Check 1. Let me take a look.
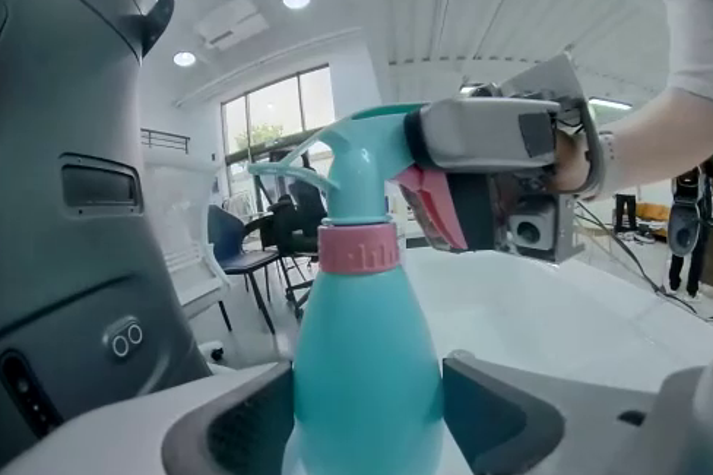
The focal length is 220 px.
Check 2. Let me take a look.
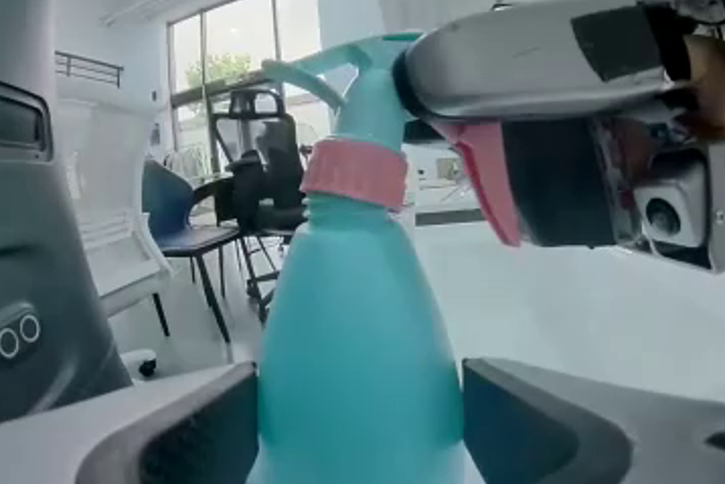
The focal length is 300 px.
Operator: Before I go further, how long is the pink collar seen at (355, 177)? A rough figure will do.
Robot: about 32mm
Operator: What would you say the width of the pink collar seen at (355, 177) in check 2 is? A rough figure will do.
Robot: about 18mm
